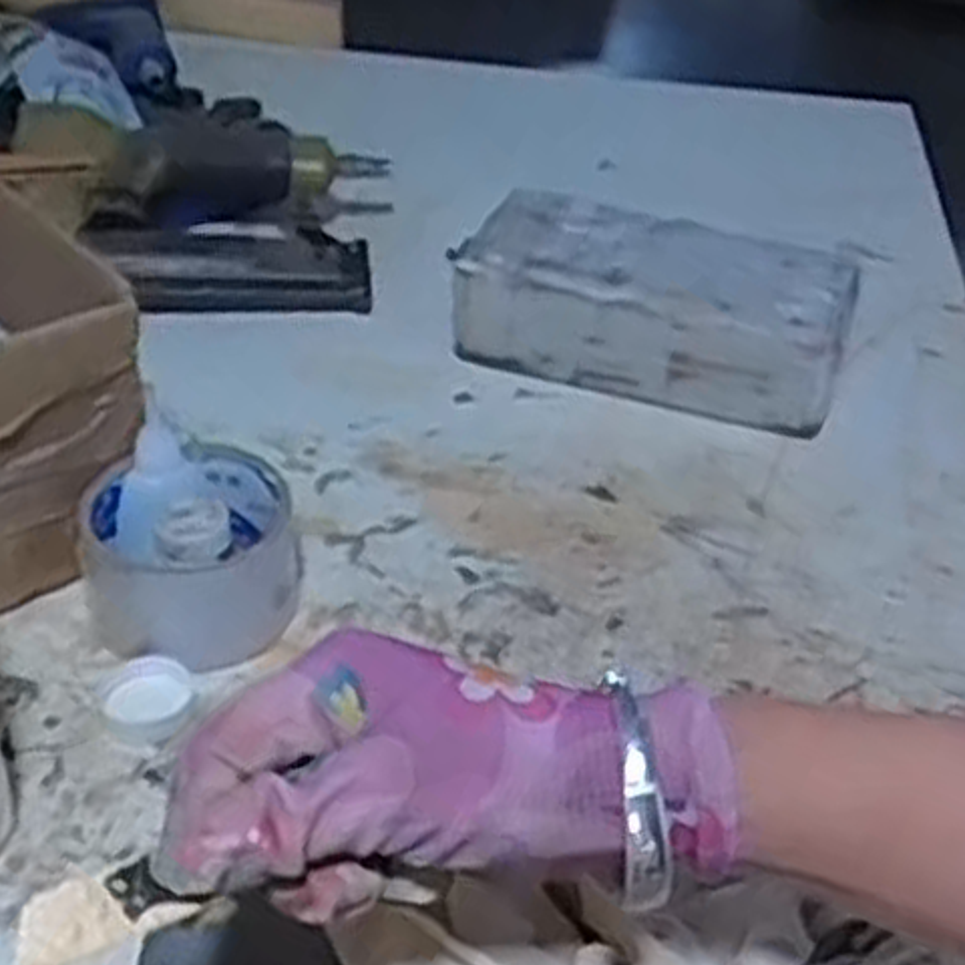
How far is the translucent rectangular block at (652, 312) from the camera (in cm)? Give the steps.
Opposite edges: (447, 257), (844, 347)
True size ≈ 22.0 cm
Apparent size = √((844 - 447)² + (347 - 257)²) = 407 px
Focal length ≈ 1430 px
Depth = focal length · true size / apparent size = 1430 · 22.0 / 407 = 77.3 cm
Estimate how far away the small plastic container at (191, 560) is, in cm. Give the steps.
Opposite edges: (192, 441), (192, 672)
True size ≈ 9.6 cm
Apparent size = 672 - 441 = 231 px
Depth = focal length · true size / apparent size = 1430 · 9.6 / 231 = 59.4 cm
